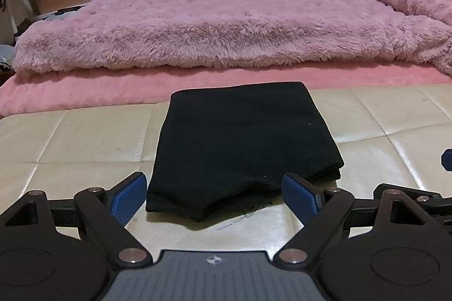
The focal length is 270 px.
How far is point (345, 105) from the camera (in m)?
0.464
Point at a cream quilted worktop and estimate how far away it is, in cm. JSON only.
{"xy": [66, 138], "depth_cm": 44.6}
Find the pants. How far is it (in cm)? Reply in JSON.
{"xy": [242, 145], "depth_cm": 35.6}
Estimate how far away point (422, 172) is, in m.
0.318
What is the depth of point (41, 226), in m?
0.064
